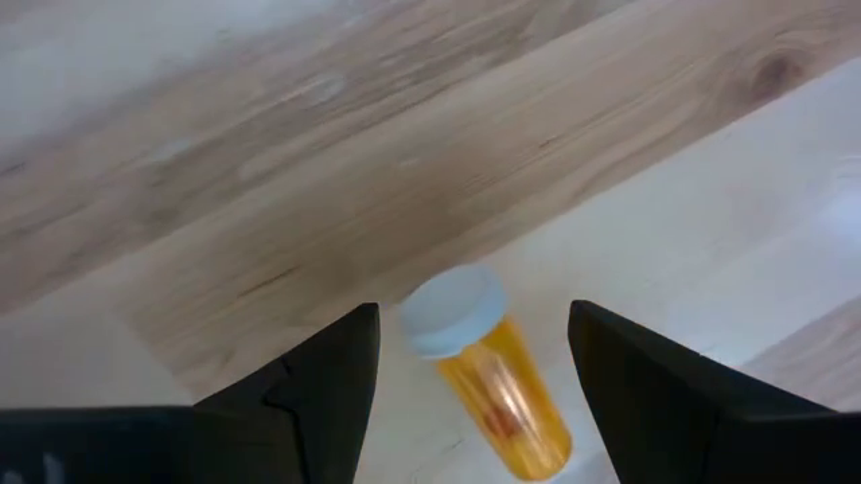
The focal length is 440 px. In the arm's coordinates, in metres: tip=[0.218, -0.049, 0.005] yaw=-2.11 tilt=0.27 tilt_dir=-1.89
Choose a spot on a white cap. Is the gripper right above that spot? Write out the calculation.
White cap: at (451, 312)
Where the gripper would land: (475, 322)
Gap right in the picture: about -0.008 m
Gap up in the picture: about 0.005 m
Picture right, in the arm's axes = (cos(yaw), sin(yaw)) = (cos(-2.11), sin(-2.11)) = (-0.513, -0.858)
Picture up, in the arm's axes = (-sin(yaw), cos(yaw)) = (0.858, -0.513)
Move = gap right * picture right + gap up * picture up = -0.008 * (-0.513, -0.858) + 0.005 * (0.858, -0.513) = (0.008, 0.004) m
Target = tip + move = (0.218, -0.049) + (0.008, 0.004) = (0.226, -0.045) m
Length of the move = sqrt(0.008^2 + 0.004^2) = 0.009 m
Lined up (within 0.02 m)? 0.009 < 0.02, so yes
